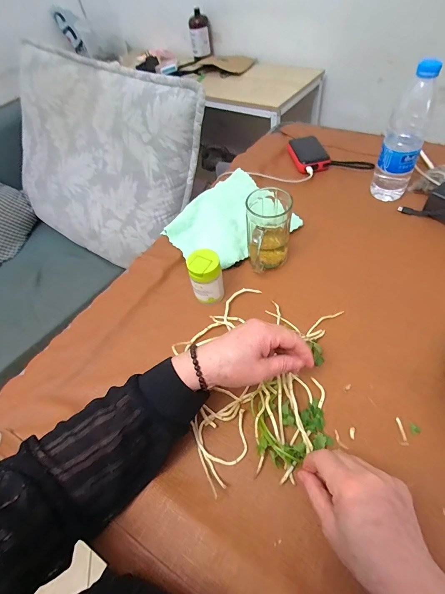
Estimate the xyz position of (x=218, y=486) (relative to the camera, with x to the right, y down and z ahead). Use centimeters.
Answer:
(-0.5, 21.1, 34.7)

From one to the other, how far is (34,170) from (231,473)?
4.323ft

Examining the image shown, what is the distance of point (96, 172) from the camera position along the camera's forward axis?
3.400ft

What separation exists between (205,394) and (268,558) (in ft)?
0.547

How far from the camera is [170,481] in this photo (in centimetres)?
35.2

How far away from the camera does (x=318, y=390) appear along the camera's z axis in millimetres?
402

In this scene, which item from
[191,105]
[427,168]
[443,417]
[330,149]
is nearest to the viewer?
[443,417]

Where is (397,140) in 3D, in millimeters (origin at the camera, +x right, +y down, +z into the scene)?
(306, -274, 544)

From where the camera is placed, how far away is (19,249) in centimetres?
125.6

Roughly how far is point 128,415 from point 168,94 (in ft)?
2.822

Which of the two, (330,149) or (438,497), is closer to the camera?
(438,497)

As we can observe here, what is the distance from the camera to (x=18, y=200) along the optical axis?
4.222 feet

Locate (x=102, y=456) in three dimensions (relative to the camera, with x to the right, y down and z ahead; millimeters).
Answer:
(-118, 156, 305)

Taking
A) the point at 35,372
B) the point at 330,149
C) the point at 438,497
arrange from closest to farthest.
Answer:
the point at 438,497 < the point at 35,372 < the point at 330,149

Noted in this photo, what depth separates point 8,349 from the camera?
1066 mm

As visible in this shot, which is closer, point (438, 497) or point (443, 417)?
point (438, 497)

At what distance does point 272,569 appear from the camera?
0.978ft

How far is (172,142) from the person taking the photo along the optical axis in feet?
2.923

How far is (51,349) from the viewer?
1.534ft

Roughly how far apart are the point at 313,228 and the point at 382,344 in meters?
0.257

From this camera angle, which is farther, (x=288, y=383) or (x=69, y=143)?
(x=69, y=143)

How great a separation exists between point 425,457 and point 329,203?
0.459 m

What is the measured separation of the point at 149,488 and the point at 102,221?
91.6 cm
